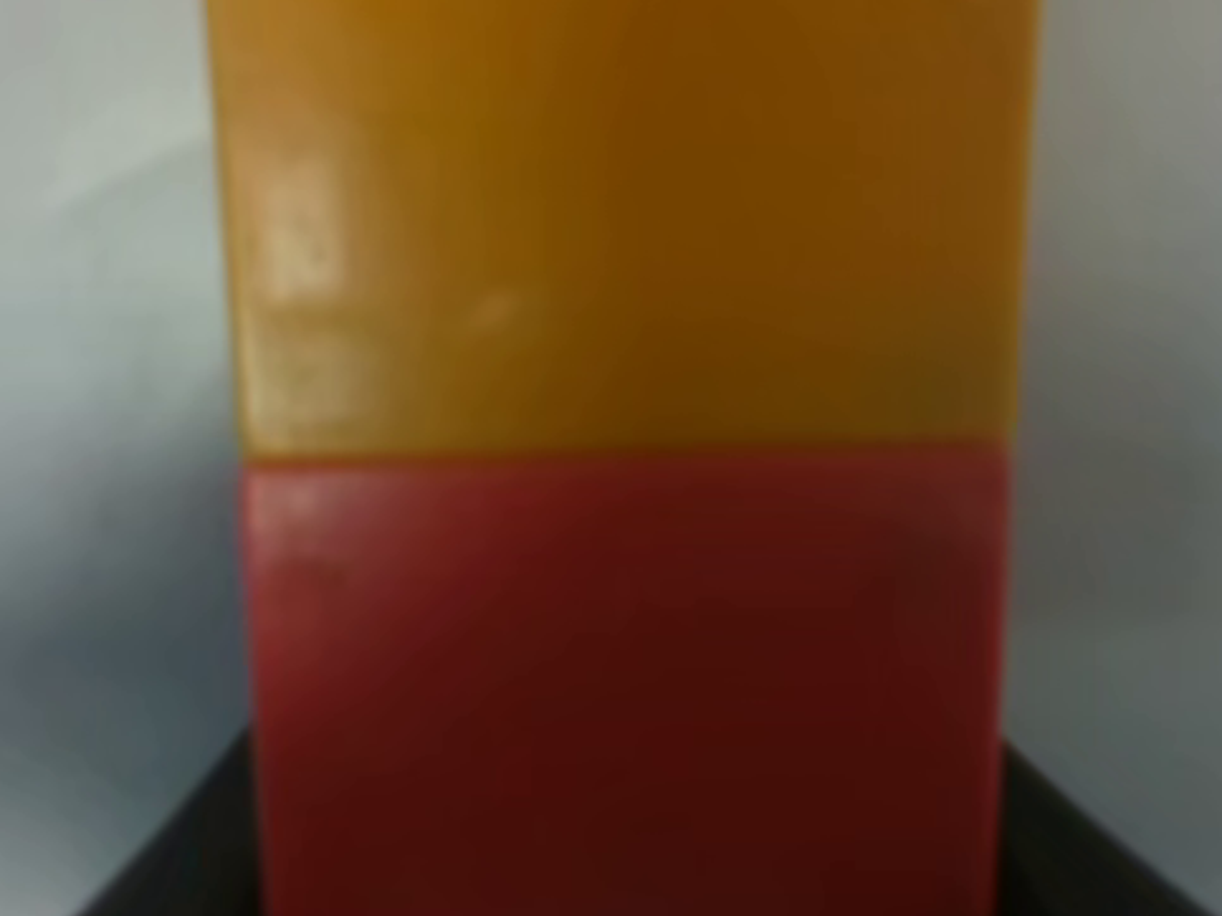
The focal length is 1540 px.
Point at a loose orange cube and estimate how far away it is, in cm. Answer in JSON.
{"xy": [623, 102], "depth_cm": 7.7}
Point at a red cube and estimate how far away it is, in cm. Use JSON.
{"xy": [628, 712], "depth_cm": 8.5}
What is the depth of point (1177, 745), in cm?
10.3
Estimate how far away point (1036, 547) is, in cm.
11.8
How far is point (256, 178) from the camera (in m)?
0.080
